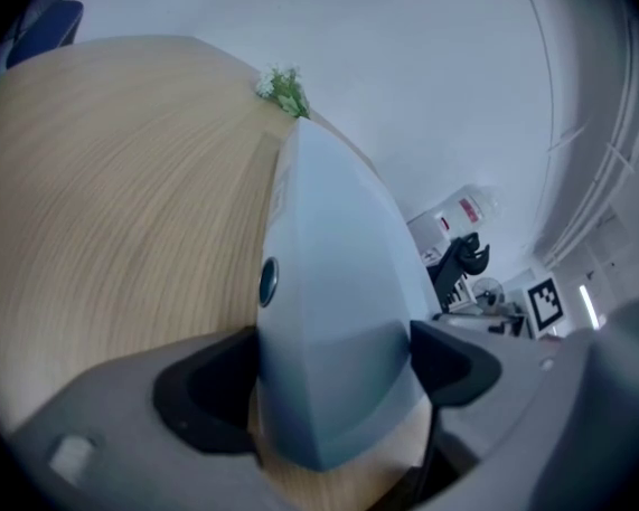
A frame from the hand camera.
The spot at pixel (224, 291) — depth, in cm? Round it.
11 cm
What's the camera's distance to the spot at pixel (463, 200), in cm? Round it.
96 cm
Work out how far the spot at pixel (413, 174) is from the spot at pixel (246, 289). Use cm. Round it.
110 cm
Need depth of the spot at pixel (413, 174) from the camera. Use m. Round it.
0.87 m
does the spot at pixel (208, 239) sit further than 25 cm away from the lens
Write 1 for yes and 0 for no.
0
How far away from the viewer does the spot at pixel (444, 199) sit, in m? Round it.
1.03 m
